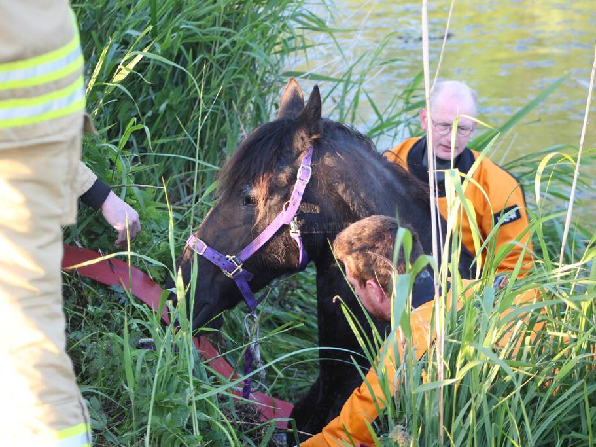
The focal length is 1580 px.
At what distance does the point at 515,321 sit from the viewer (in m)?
4.30

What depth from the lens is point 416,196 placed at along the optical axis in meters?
6.19

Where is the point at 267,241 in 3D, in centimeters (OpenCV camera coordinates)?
(-11, 7, 584)

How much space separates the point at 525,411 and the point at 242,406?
2360 millimetres

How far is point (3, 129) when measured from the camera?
9.82 ft

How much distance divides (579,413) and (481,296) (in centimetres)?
42

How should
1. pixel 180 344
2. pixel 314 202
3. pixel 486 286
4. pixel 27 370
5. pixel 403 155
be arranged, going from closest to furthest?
1. pixel 27 370
2. pixel 486 286
3. pixel 180 344
4. pixel 314 202
5. pixel 403 155

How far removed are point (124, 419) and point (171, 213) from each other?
658 mm

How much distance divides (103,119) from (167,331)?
3.07 metres

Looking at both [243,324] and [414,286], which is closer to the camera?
[414,286]

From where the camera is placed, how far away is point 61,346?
318 cm

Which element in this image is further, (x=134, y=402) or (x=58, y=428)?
(x=134, y=402)

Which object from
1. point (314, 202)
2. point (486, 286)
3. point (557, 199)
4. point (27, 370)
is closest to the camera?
point (27, 370)

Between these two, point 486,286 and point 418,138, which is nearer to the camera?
point 486,286

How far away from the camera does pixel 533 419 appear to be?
4.10 meters

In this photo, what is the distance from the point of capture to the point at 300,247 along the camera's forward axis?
582 cm

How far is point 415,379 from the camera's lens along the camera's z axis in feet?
13.2

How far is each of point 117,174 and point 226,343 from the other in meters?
1.57

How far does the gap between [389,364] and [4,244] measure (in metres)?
1.60

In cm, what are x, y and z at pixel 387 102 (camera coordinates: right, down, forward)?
(90, -121, 1587)

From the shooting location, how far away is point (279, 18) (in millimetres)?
9767

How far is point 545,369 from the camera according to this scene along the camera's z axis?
4.11 metres

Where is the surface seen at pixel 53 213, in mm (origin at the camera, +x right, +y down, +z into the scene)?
(-489, -21, 3166)
